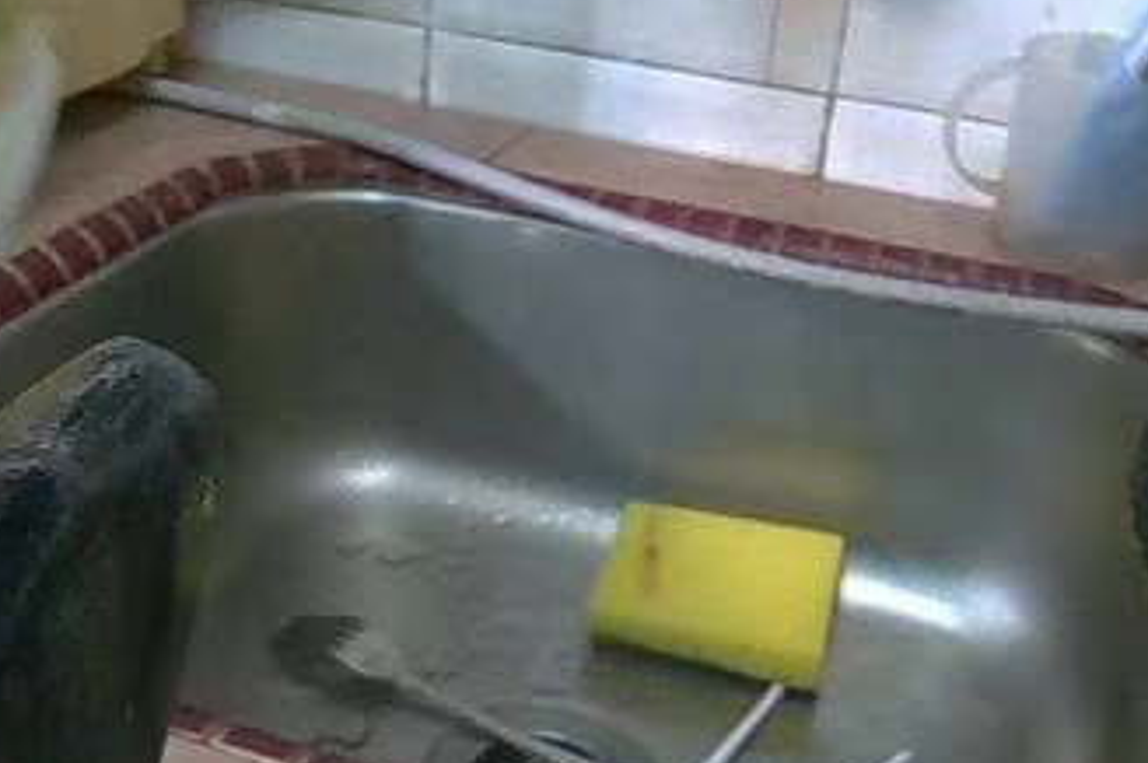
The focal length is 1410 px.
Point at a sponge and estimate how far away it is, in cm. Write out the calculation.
Pixel: (694, 589)
Opposite edges: (603, 568), (829, 614)
Apparent size = √((829 - 603)² + (614 - 568)²) = 231 px
True size ≈ 9.3 cm
Distance from the camera = focal length × true size / apparent size = 1410 × 9.3 / 231 = 56.8 cm
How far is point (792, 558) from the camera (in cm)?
57.9
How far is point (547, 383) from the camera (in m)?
0.61
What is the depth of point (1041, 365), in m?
0.52
